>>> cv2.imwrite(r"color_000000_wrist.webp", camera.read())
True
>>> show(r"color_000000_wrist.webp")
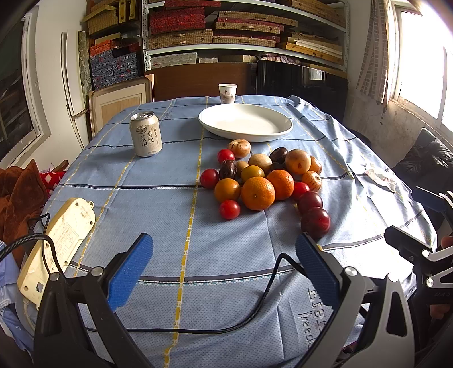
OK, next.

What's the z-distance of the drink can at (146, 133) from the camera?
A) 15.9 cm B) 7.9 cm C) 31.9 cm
C) 31.9 cm
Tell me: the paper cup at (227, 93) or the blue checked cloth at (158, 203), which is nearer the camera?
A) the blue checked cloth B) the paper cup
A) the blue checked cloth
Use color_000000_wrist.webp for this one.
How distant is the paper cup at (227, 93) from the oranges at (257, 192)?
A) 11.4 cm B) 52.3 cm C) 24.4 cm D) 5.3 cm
B) 52.3 cm
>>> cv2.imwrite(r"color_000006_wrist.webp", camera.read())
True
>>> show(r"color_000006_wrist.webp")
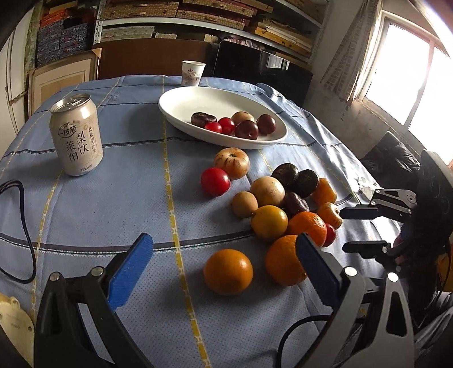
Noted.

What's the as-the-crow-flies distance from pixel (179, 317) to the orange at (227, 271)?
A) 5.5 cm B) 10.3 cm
A) 5.5 cm
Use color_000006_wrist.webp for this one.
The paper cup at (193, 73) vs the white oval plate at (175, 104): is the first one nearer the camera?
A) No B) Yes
A) No
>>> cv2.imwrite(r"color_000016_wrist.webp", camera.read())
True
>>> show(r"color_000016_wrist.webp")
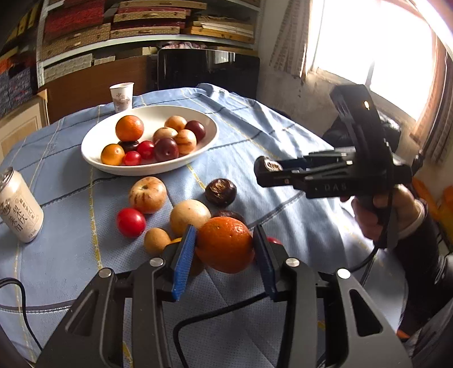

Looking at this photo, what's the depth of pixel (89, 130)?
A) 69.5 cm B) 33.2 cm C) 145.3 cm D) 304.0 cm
B) 33.2 cm
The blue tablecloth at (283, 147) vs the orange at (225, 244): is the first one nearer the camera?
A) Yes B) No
B) No
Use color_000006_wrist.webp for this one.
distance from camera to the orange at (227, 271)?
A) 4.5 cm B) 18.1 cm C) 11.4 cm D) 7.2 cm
C) 11.4 cm
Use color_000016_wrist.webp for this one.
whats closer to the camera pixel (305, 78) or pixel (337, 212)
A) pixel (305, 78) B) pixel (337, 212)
B) pixel (337, 212)
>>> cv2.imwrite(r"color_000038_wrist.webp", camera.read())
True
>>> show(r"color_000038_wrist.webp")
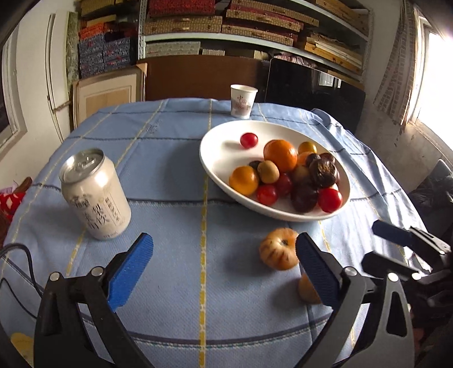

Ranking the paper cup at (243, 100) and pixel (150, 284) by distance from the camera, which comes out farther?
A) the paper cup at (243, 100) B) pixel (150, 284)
A) the paper cup at (243, 100)
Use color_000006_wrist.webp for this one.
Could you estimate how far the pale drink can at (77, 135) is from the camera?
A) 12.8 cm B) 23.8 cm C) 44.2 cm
A) 12.8 cm
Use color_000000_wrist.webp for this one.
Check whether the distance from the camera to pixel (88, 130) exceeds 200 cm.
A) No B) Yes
A) No
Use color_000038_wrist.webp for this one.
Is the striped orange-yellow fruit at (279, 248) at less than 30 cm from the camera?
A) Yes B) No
A) Yes
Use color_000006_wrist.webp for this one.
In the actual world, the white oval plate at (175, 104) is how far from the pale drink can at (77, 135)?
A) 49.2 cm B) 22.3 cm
B) 22.3 cm
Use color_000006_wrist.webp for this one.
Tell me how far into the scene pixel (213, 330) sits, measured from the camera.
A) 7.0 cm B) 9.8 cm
B) 9.8 cm
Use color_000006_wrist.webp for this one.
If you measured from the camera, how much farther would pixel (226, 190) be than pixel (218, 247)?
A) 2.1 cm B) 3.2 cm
B) 3.2 cm
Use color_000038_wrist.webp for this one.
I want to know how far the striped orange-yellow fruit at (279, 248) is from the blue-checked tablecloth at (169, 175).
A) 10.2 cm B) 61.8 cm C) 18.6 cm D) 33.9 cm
C) 18.6 cm
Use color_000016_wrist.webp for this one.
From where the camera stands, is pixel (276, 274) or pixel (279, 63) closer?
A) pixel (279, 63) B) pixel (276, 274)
B) pixel (276, 274)
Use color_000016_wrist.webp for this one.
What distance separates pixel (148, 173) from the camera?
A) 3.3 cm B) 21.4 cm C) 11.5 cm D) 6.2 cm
B) 21.4 cm
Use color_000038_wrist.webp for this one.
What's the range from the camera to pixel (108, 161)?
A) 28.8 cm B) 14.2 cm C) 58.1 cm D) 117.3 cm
B) 14.2 cm
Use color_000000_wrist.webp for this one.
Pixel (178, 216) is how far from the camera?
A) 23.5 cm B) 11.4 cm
A) 23.5 cm
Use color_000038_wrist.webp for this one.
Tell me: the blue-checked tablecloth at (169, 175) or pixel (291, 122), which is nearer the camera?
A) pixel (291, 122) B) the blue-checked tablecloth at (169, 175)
B) the blue-checked tablecloth at (169, 175)
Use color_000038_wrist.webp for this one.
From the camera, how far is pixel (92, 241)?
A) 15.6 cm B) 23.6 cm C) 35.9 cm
A) 15.6 cm
